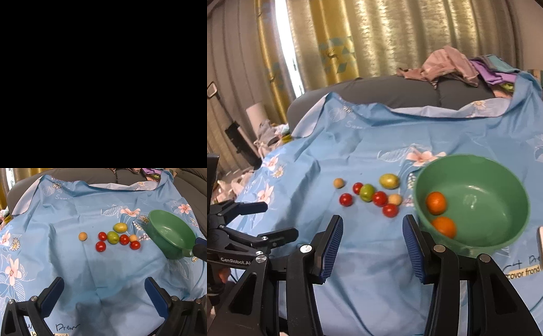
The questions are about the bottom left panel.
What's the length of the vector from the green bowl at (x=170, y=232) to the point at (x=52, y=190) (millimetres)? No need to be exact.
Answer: 643 millimeters
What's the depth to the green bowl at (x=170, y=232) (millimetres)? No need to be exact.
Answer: 336 millimeters
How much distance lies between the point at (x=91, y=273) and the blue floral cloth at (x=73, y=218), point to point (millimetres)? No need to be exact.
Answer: 201 millimeters
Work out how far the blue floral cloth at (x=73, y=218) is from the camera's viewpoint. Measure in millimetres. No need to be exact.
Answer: 309 millimeters
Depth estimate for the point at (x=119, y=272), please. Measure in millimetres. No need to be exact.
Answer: 230 millimeters
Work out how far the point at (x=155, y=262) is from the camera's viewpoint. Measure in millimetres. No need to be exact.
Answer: 219 millimeters
